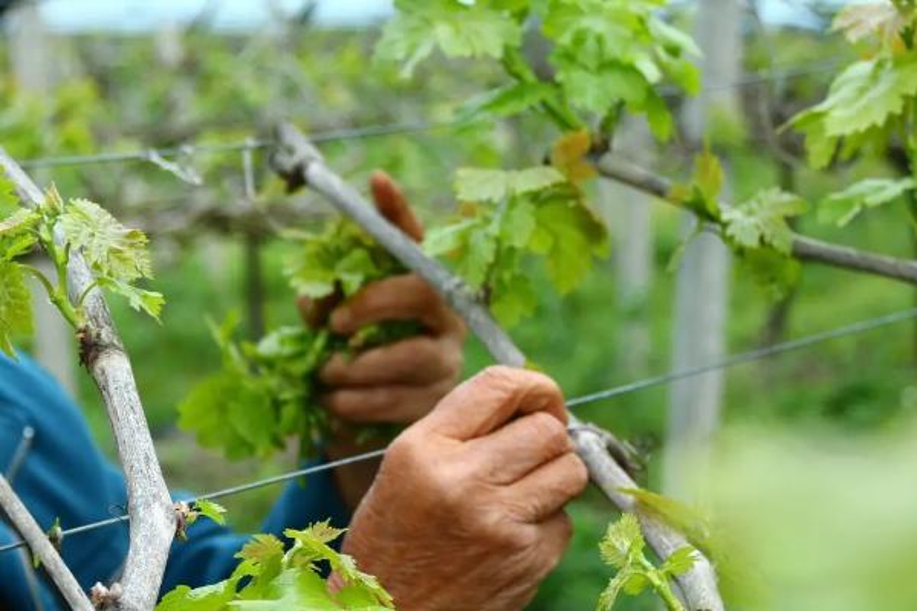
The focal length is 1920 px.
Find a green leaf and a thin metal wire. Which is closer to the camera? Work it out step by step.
Green leaf: at (503, 182), depth ~ 115.5 cm
Thin metal wire: at (350, 133), depth ~ 143.0 cm
Comparison: 115.5 < 143.0
Answer: green leaf
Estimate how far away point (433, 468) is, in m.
1.04
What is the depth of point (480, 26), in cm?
117.3
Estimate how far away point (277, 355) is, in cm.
136.3
